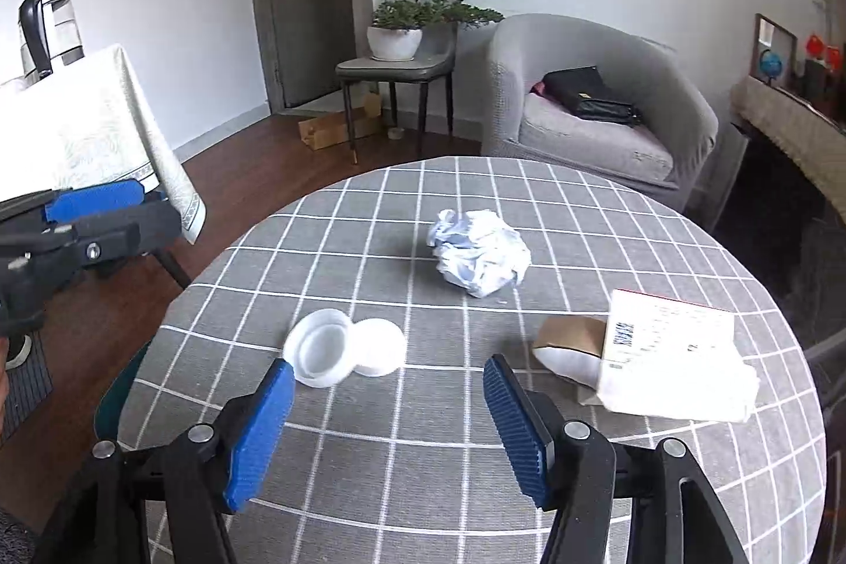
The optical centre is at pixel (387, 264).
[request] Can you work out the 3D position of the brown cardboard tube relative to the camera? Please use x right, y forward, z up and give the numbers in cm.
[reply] (8.5, 15.0, -3.2)
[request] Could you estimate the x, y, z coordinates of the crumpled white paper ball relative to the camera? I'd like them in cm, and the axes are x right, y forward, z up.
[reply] (5.0, 19.2, 1.0)
